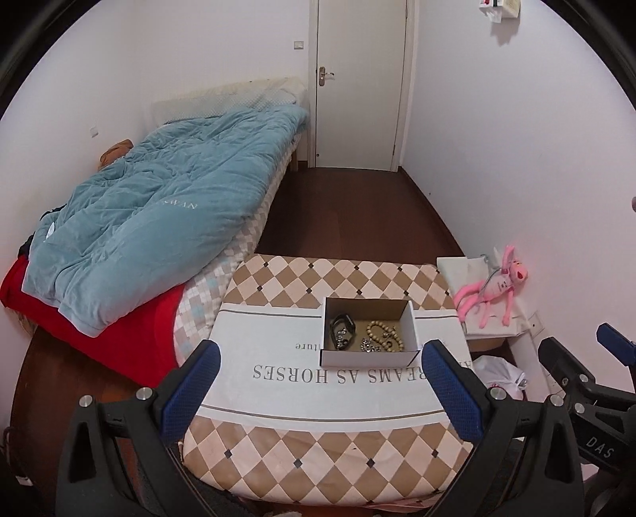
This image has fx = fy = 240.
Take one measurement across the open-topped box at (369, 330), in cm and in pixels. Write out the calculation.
Actual size ≈ 14.1 cm
Endpoints: (368, 369), (370, 298)
Size in the image = √((370 − 368)² + (369 − 298)²) = 71 px
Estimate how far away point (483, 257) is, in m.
1.009
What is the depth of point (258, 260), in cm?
65.3
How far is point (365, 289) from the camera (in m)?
0.588
